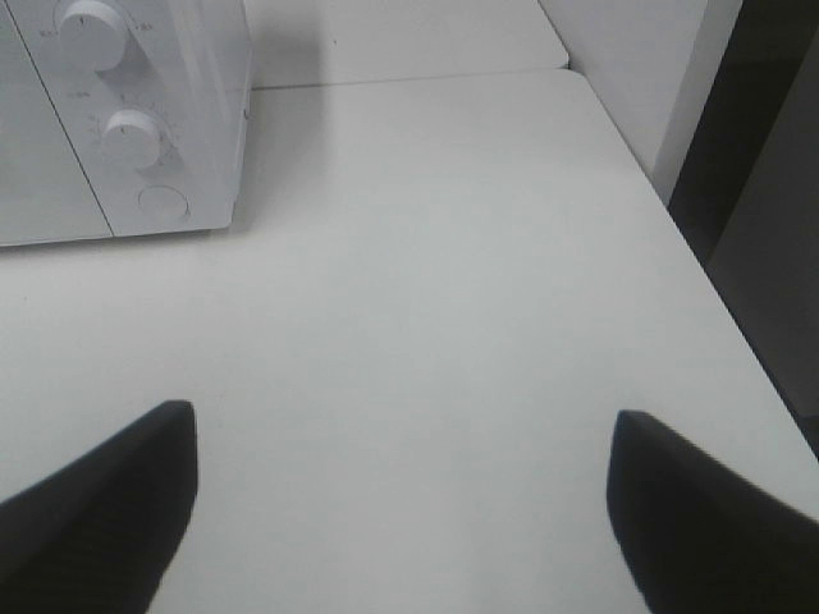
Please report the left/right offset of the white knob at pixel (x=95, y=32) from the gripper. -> left by 0.179 m
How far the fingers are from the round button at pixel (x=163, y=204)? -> approximately 0.427 m
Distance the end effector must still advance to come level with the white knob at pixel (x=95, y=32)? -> approximately 0.313 m
